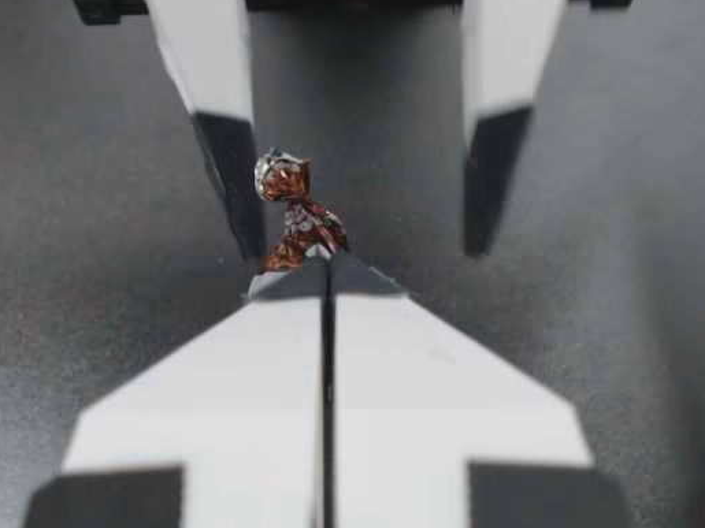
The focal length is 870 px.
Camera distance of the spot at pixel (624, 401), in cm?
It's about 36.6 centimeters away.
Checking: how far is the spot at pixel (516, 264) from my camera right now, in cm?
It's roughly 40.9 centimeters from the lens.
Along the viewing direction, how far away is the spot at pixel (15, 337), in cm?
Depth: 38.3 centimeters.
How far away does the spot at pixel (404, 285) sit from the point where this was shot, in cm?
Somewhere near 40.2 centimeters.
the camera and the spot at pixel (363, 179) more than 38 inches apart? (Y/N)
N
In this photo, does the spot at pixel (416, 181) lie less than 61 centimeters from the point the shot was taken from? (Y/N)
Y
